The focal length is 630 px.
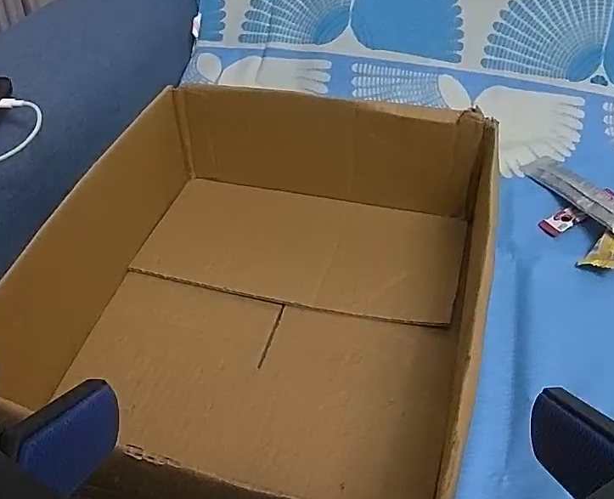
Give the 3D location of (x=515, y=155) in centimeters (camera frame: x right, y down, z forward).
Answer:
(21.8, -9.8, 64.0)

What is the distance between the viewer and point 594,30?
2.123ft

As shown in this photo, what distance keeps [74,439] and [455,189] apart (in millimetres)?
450

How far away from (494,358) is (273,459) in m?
0.183

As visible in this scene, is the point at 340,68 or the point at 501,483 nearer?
the point at 501,483

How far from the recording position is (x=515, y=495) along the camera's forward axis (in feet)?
1.193

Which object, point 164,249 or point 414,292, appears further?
point 164,249

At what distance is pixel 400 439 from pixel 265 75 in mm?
482

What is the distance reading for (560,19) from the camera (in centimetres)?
65.3

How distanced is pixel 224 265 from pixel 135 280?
0.239 feet

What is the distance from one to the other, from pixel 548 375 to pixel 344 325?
0.154m

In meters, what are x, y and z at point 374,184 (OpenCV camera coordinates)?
(0.058, -0.056, 0.542)

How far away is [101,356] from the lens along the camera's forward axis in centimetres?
43.8

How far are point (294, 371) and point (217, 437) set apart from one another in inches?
2.83

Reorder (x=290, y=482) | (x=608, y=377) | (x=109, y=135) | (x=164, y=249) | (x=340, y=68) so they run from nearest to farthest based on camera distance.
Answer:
1. (x=290, y=482)
2. (x=608, y=377)
3. (x=164, y=249)
4. (x=109, y=135)
5. (x=340, y=68)

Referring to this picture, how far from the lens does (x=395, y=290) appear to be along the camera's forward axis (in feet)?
1.575

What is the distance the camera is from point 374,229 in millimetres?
533

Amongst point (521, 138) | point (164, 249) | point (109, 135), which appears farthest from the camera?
point (521, 138)

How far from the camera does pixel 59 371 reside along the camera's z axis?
415mm

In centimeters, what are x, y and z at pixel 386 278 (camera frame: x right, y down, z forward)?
(6.1, 2.2, 48.9)

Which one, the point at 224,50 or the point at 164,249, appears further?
the point at 224,50

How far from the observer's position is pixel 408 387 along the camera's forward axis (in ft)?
1.354

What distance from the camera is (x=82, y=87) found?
566mm
